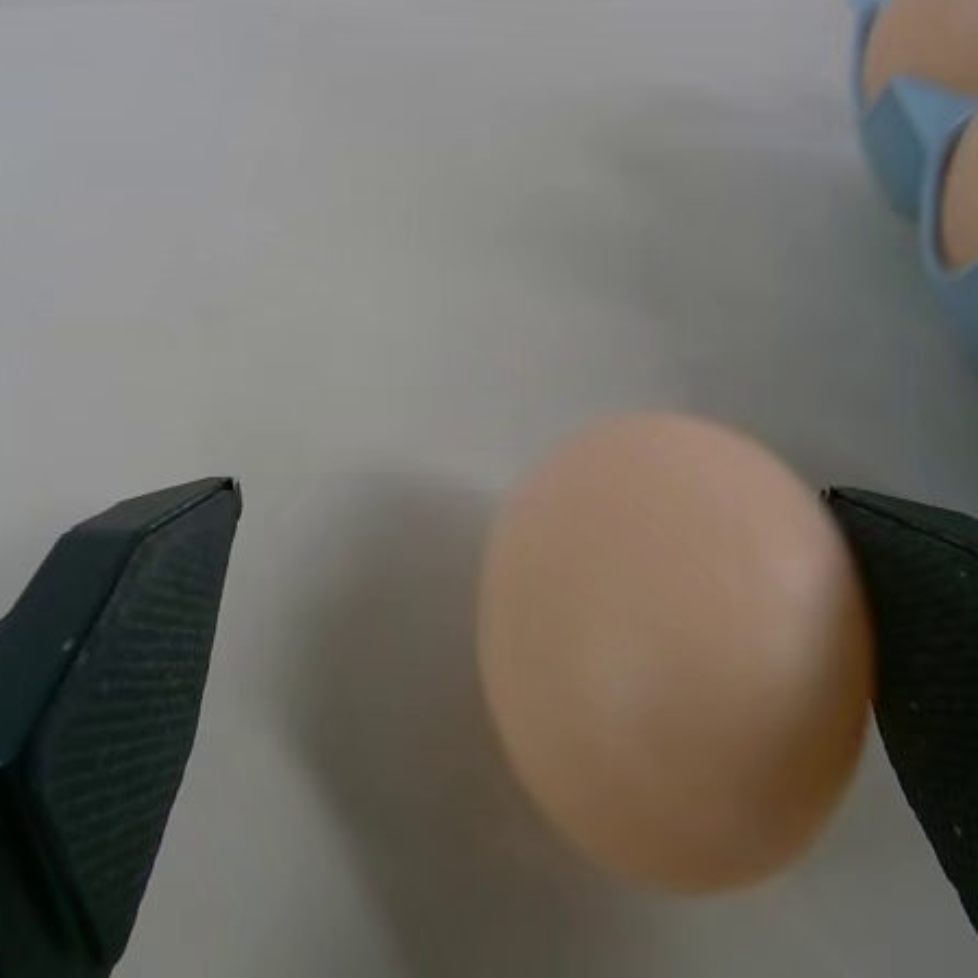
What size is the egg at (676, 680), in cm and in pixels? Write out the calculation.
Real span ≈ 4.8 cm
Edges: (676, 417), (676, 889)
Span in pixels = 889 − 417 = 472 px
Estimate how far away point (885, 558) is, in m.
0.085
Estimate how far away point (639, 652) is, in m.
0.078
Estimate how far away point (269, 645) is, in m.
0.110
